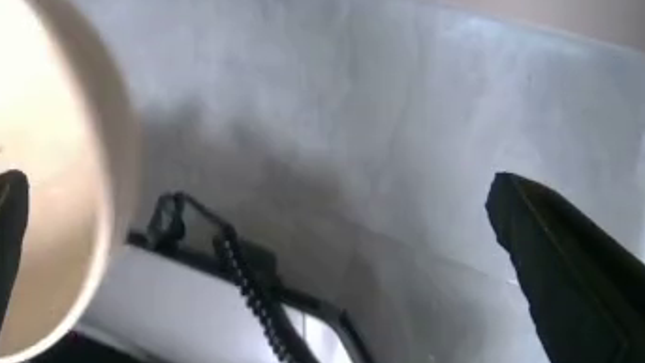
The distance between the camera and the spot at pixel <504, 59> comes out to twenty-nine inches.
The z-distance from the camera to the spot at pixel <98, 315> is twenty-two inches.
Measured point to point, the spot at pixel <98, 315> and the spot at pixel <489, 309> are eighteen inches apart.
Comparing the spot at pixel <262, 360> and the spot at pixel <489, 309>, the smaller distance from the camera belongs to the spot at pixel <262, 360>.
Looking through the camera, the spot at pixel <392, 10> is about thirty inches away.
